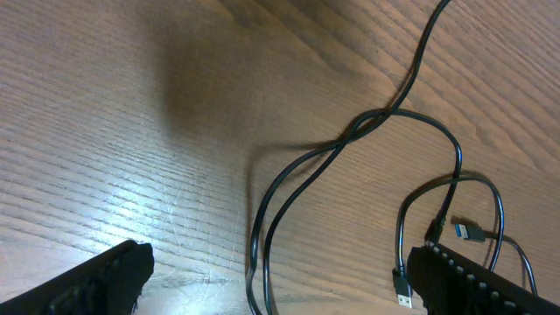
Tell me the along-axis distance from the gripper's tips to the small plug located at (401,296). Answer: 11.3 cm or so.
How much up or down, in end-effector terms, separates the jaws' aim from the small plug located at (401,296)? Answer: 16.5 cm down in the tool frame.
For alignment with the small plug located at (401,296), is a left correction of the hand required? (yes/no) Answer: no
